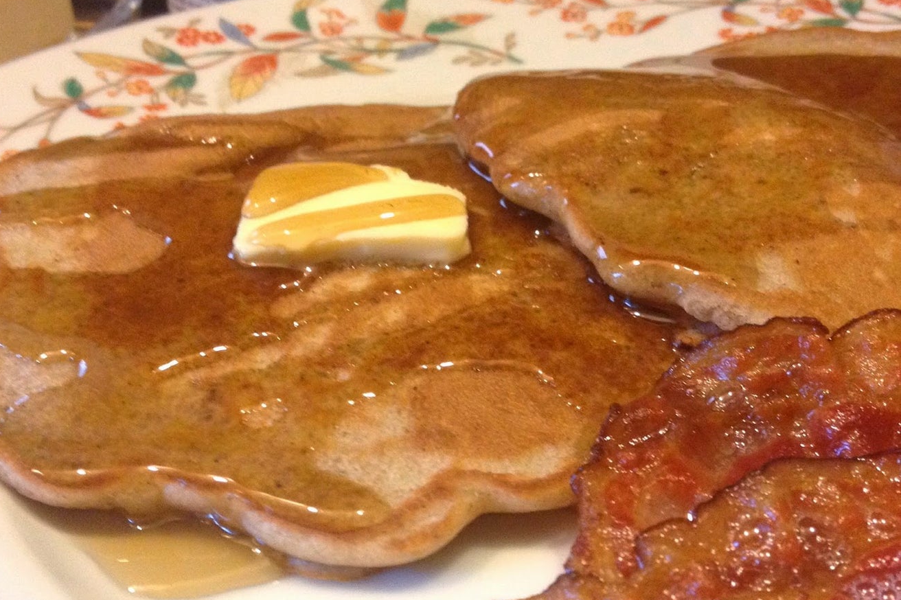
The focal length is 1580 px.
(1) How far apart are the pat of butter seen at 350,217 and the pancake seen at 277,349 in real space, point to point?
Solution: about 0.025 metres
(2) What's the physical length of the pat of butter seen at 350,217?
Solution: about 0.035 metres
